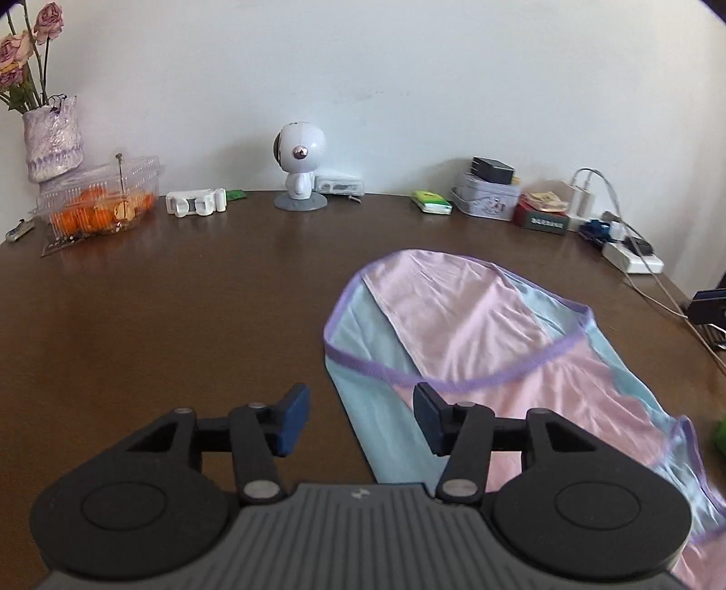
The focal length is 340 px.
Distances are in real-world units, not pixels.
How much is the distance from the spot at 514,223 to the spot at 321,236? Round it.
I get 14 inches.
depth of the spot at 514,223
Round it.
Roughly 22 inches from the viewpoint.
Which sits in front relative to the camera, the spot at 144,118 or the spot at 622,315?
Should be the spot at 622,315.
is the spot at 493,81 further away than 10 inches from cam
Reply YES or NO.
YES
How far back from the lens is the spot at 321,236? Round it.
Roughly 17 inches.
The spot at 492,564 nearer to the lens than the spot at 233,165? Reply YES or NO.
YES
